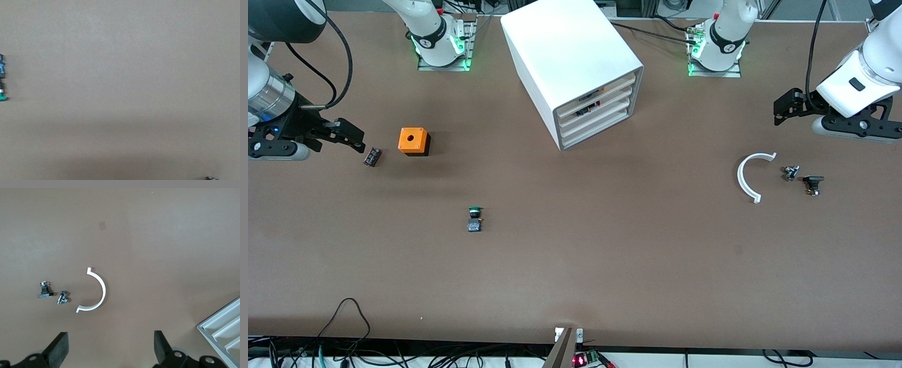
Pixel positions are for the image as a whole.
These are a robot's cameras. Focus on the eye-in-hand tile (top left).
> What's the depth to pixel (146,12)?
About 21.3 inches
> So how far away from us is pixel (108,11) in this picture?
About 21.2 inches
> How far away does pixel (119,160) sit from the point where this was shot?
About 21.8 inches
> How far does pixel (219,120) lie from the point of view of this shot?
About 22.1 inches
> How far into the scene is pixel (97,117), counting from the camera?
About 21.5 inches
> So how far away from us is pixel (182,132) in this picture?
About 22.0 inches
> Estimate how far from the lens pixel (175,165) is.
About 22.1 inches
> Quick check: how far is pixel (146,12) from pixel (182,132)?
About 8.6 inches
